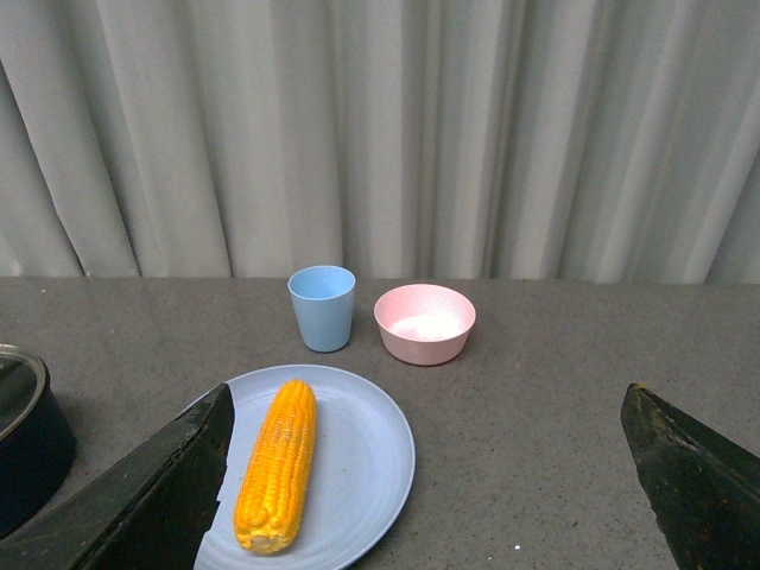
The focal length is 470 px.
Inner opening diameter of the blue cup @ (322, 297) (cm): 7.1
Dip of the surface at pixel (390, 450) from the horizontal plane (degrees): 29
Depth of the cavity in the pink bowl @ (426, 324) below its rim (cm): 4.1
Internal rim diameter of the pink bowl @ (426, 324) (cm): 11.1
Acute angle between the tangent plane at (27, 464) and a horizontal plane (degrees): 85
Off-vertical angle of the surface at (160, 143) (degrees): 5
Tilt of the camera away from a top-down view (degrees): 60
